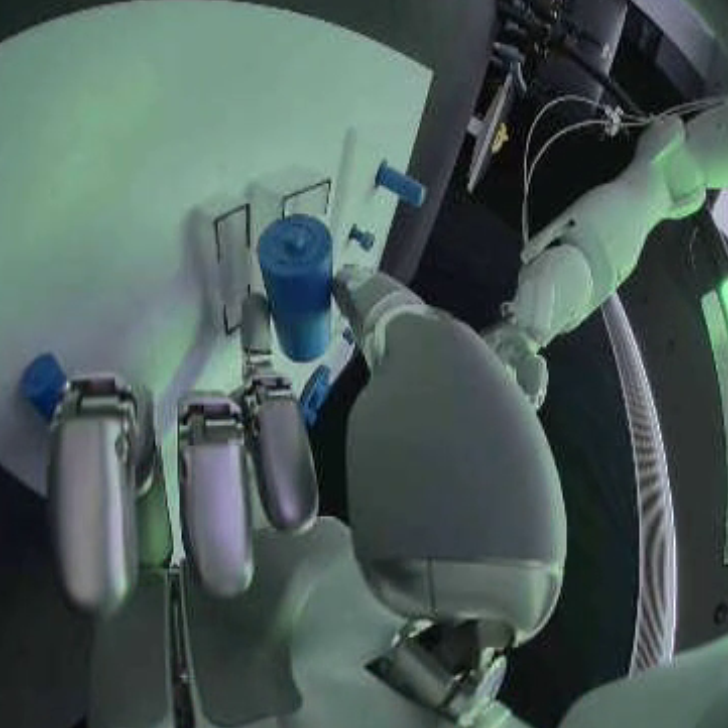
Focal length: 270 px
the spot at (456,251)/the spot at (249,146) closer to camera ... The spot at (249,146).
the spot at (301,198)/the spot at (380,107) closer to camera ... The spot at (301,198).
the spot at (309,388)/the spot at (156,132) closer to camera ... The spot at (156,132).
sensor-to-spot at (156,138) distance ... 60 mm.
